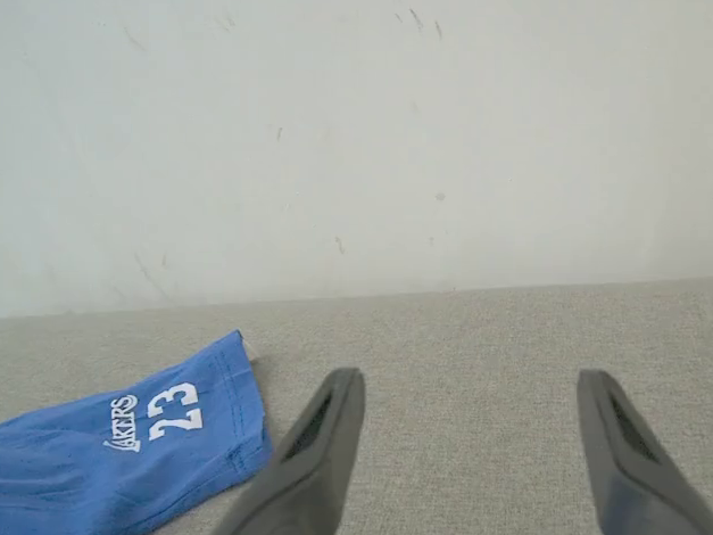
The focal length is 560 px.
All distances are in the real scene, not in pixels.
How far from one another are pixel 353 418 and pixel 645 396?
0.253 meters

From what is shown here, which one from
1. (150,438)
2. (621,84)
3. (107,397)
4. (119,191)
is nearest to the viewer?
(150,438)

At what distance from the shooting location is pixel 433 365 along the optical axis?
36.7 cm

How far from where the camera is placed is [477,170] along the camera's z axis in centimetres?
56.2

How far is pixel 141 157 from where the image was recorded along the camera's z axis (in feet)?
2.274

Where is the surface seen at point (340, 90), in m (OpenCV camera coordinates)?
(-0.011, -0.166, 0.578)

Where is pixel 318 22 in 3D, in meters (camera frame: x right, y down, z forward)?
(-0.029, -0.217, 0.556)

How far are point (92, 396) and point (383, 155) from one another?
1.115 feet

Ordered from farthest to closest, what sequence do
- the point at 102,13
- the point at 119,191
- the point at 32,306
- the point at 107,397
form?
the point at 32,306 → the point at 119,191 → the point at 102,13 → the point at 107,397

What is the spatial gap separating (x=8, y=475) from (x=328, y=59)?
1.379 ft

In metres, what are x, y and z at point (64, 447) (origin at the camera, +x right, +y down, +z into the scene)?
(-0.166, 0.104, 0.347)

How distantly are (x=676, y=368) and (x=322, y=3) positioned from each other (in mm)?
434

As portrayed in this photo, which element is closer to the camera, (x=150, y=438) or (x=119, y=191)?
(x=150, y=438)

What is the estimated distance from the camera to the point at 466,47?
0.518 m

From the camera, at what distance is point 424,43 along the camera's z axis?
1.741 feet

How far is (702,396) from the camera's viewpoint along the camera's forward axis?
0.277 m

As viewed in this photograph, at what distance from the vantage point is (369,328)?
44.1cm

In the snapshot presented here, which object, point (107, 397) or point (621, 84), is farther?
point (621, 84)

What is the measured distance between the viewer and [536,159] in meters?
0.537

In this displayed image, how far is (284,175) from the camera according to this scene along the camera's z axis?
642 mm

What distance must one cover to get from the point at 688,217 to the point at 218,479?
1.543ft

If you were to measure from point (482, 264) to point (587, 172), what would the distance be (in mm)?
146

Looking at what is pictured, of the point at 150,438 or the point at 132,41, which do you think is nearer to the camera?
the point at 150,438
